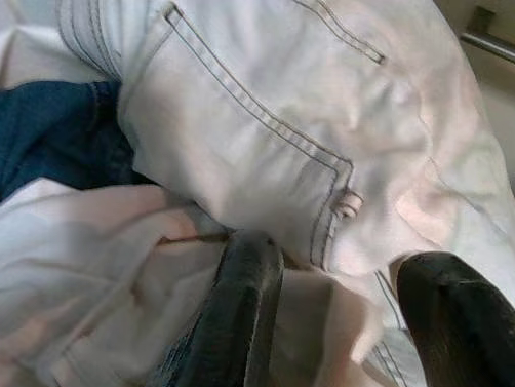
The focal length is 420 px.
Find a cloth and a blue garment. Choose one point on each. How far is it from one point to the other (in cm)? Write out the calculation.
Cloth: at (82, 313), depth ≈ 17.1 cm
Blue garment: at (53, 130), depth ≈ 21.0 cm
Offset across the image ≈ 9.3 cm
Depth offset = 21.0 − 17.1 = 3.9 cm
Distance = √(offset across the image² + depth offset²) = √(9.3² + 3.9²) = 10.1 cm
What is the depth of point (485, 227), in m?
0.252
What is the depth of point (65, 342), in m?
0.164
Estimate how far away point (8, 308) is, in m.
0.170
